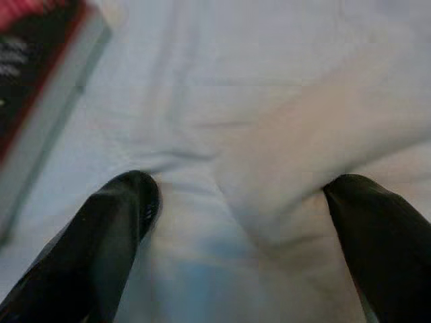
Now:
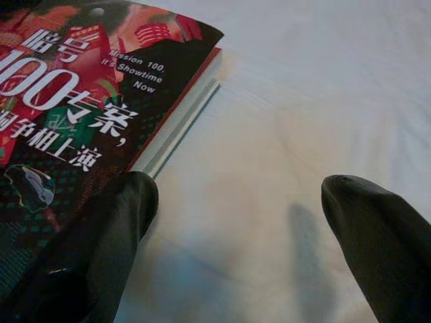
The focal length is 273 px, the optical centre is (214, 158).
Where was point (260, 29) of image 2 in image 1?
out of view
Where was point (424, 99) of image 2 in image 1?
out of view
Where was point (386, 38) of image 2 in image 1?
out of view
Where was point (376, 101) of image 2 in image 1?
out of view
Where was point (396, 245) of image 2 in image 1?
on the gripper
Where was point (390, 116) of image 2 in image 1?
out of view
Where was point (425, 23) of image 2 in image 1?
out of view
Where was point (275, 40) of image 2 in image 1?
out of view
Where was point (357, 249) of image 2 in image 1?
on the gripper
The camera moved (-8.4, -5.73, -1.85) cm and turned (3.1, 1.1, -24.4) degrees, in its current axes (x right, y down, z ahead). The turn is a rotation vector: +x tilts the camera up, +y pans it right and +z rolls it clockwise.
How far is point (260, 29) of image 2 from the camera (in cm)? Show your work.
Same point in image 1: out of view, so can't triangulate
Estimated depth ≈ 18.5 cm
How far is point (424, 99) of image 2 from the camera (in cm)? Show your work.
Same point in image 1: out of view, so can't triangulate
Estimated depth ≈ 17.7 cm
